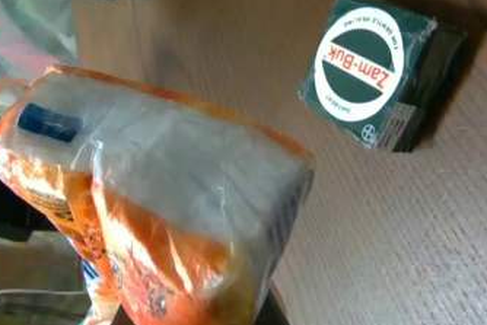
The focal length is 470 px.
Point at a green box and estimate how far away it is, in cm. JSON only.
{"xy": [390, 57], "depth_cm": 21.5}
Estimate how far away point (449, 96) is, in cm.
21.4
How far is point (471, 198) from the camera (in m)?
0.200
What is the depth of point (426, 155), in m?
0.221
